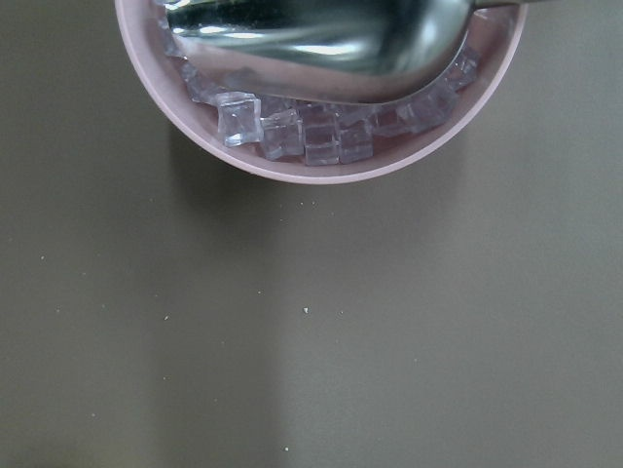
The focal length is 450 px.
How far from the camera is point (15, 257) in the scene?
1.048ft

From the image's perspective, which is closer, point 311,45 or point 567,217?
point 311,45

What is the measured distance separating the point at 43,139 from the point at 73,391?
18.0 centimetres

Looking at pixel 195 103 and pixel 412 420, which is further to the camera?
pixel 412 420

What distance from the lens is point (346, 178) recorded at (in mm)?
218

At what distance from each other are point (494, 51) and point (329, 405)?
0.808 ft

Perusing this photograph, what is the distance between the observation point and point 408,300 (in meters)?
0.316

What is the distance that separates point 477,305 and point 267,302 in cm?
14.8

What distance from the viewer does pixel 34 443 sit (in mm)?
323

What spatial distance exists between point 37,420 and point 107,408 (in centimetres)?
5.2

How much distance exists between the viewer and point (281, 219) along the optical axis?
31.6 cm

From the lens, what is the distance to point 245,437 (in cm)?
32.0

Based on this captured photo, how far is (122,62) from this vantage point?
31.5 centimetres

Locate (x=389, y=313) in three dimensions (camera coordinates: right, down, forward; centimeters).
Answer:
(5.4, 5.7, 31.7)

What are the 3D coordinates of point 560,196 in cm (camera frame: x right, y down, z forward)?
(17.2, -2.5, 31.3)

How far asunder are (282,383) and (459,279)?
14.5 cm

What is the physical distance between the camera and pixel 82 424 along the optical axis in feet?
1.056

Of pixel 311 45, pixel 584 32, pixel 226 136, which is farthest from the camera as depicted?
pixel 584 32

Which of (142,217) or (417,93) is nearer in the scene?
(417,93)

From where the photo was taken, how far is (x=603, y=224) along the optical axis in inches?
12.31

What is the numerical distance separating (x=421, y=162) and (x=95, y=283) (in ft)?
0.802

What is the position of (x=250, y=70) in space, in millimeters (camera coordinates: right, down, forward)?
(-32, -84, 235)

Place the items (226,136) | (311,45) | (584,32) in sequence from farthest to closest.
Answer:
(584,32), (226,136), (311,45)
